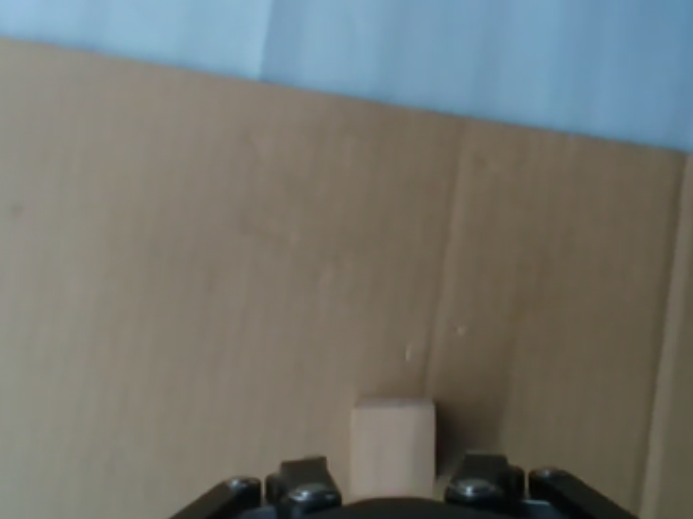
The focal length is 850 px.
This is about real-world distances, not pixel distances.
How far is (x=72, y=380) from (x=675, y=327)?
0.230 metres

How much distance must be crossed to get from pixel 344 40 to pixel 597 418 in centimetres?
17.7

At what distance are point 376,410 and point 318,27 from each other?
15.2 cm

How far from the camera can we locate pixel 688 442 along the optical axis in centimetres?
31.6

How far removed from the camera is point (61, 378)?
0.335 metres

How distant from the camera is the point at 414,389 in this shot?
324 millimetres

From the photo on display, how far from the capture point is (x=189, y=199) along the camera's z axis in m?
0.335

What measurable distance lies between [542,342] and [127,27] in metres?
0.205

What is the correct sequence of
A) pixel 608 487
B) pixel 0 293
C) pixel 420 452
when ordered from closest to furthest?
pixel 420 452
pixel 608 487
pixel 0 293

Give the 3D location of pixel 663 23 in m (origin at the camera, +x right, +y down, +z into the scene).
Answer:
(0.125, -0.093, 0.328)

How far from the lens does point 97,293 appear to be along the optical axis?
0.335m

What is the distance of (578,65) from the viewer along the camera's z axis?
33.0cm

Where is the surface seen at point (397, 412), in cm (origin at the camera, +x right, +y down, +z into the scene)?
(1.8, 5.4, 30.1)

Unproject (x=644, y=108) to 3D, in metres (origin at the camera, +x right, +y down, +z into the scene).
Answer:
(0.117, -0.059, 0.327)

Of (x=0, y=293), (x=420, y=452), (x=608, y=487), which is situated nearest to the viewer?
(x=420, y=452)

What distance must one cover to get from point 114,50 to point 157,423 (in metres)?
0.147

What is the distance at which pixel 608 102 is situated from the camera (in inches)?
12.93

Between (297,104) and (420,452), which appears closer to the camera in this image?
(420,452)

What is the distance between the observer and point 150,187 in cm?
33.6

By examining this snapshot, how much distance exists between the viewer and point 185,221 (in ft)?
1.096

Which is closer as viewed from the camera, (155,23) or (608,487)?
(608,487)

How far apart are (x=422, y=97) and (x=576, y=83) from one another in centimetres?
6.1
